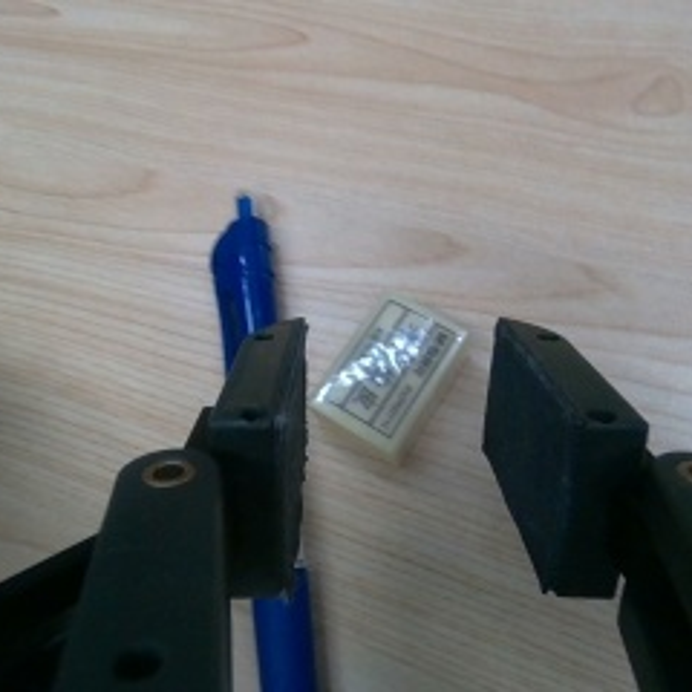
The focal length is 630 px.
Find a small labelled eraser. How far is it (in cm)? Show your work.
Location: (382, 390)
Opposite edges: (353, 434), (430, 312)
Apparent size = √((430 - 353)² + (434 - 312)²) = 144 px
Actual size ≈ 3.2 cm
Depth = focal length × actual size / apparent size = 630 × 3.2 / 144 = 14.0 cm
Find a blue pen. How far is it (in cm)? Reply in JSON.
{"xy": [240, 260], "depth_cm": 15.5}
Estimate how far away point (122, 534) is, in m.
0.06
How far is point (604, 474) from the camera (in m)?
0.07
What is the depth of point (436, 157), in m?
0.17
